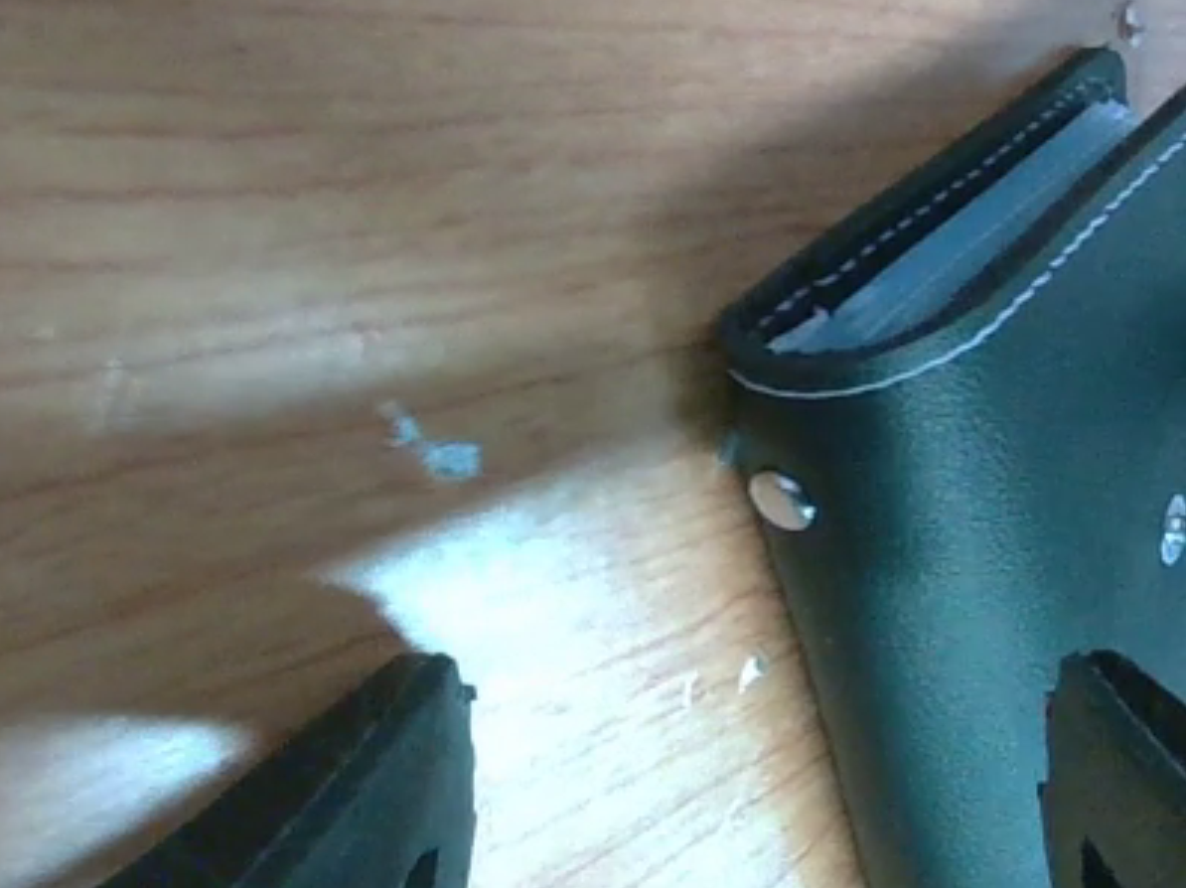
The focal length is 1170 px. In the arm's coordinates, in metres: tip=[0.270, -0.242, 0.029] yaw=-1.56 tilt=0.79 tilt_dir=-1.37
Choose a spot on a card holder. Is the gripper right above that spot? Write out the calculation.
Card holder: pixel (993, 379)
Going straight down, the gripper lands at: (601, 632)
Offset right in the picture ≈ 0.028 m
Offset up in the picture ≈ 0.024 m
Picture right, in the arm's axes = (cos(yaw), sin(yaw)) = (cos(-1.56), sin(-1.56)) = (0.011, -1.000)
Picture up, in the arm's axes = (-sin(yaw), cos(yaw)) = (1.000, 0.011)
Move = offset right · picture right + offset up · picture up = 0.028 · (0.011, -1.000) + 0.024 · (1.000, 0.011) = (0.024, -0.028) m
Target = tip + move = (0.270, -0.242) + (0.024, -0.028) = (0.294, -0.270) m
Distance to move = √(0.024² + (-0.028)²) = 0.037 m
Lined up (within 0.02 m)? 0.037 ≥ 0.02, so no
